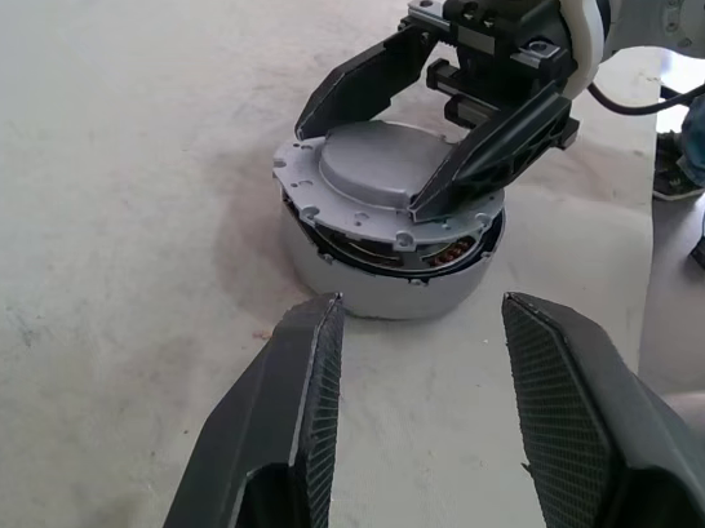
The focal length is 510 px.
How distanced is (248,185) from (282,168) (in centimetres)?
4.2

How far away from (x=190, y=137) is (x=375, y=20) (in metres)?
0.19

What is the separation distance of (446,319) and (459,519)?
0.07 metres

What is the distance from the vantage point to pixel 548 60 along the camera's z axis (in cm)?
18.0

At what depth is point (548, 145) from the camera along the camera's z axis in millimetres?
192

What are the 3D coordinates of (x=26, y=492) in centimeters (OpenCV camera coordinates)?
(-9.0, 6.3, 14.1)

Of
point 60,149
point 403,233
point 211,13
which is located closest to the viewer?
point 403,233

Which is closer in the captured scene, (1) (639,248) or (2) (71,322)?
(2) (71,322)

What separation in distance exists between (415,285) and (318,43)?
0.728 ft

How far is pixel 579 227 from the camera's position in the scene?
0.816ft

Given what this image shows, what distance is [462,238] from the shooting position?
0.18 meters

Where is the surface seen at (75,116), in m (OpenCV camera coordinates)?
(-0.136, -0.073, 0.253)

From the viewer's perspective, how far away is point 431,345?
19.0cm

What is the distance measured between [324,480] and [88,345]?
0.13 meters

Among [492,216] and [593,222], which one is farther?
[593,222]

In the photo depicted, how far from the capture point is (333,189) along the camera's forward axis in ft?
0.63

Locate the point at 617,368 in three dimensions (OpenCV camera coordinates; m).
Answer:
(0.037, 0.015, 0.068)

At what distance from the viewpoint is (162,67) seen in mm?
292

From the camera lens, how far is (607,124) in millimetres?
324

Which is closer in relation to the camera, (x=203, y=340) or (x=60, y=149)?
(x=203, y=340)

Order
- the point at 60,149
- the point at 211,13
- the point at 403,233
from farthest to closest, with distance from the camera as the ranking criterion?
the point at 211,13 → the point at 60,149 → the point at 403,233

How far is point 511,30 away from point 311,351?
157mm

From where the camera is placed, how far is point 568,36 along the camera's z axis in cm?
19.4
